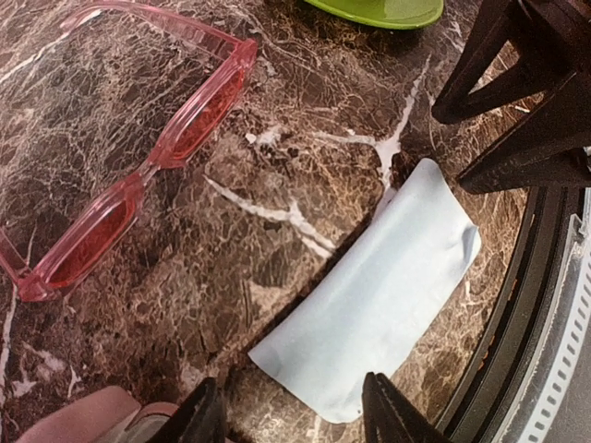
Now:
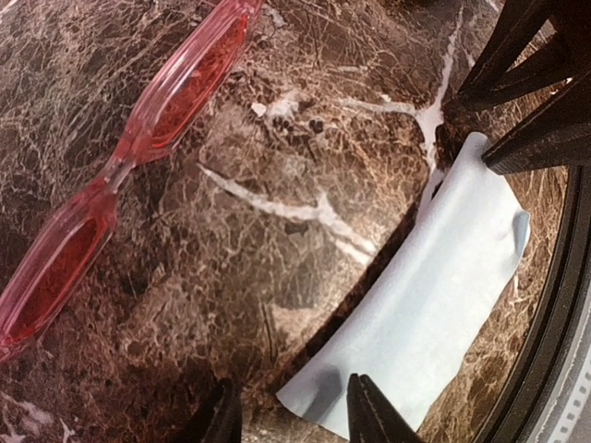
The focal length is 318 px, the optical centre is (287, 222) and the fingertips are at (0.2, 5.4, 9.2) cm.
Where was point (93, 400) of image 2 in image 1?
[102, 350]
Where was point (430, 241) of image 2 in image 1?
[379, 242]
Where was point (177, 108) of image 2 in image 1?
[191, 134]
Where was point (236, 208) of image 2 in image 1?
[229, 208]
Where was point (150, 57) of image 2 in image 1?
[174, 94]
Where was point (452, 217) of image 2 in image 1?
[402, 224]
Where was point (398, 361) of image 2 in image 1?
[351, 339]
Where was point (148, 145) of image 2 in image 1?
[169, 156]
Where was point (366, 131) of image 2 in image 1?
[331, 157]
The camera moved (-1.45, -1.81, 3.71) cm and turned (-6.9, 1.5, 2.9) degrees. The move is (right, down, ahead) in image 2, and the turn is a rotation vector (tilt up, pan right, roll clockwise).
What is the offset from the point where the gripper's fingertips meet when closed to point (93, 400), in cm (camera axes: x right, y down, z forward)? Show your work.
Same point in image 1: (102, 350)
Lens distortion: too large to triangulate
Depth ≈ 9.2 cm
Right of the camera ≈ -7.4 cm
Down from the camera ≈ 6.8 cm
Offset = (right, down, depth) − fingertips = (-7.4, 6.8, 9.2) − (0.2, 5.4, 9.2) = (-7.6, 1.4, 0.0) cm
Between the fingers? no
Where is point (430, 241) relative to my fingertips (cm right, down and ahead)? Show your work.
Same point in image 1: (379, 242)
Lens distortion: too large to triangulate
Depth ≈ 11.5 cm
Right of the camera ≈ 5.6 cm
Down from the camera ≈ 0.7 cm
Offset = (right, down, depth) − fingertips = (5.6, 0.7, 11.5) − (0.2, 5.4, 9.2) = (5.4, -4.7, 2.3) cm
Between the fingers? no
